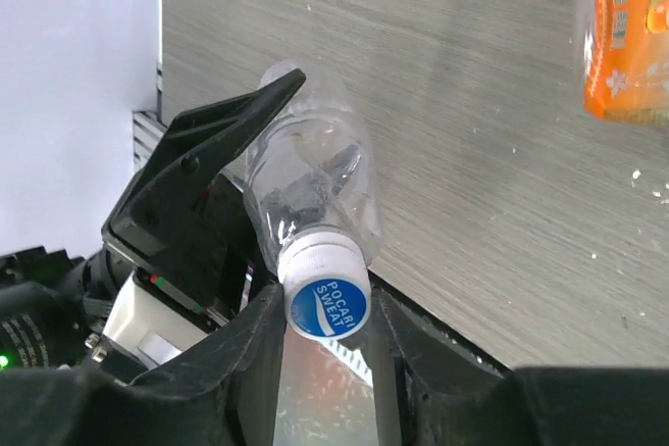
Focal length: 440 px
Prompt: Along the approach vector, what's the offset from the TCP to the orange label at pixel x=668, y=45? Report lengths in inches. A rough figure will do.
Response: 5

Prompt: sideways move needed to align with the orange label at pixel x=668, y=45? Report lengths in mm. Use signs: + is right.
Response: 159

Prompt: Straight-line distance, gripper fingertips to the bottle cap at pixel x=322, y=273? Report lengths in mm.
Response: 14

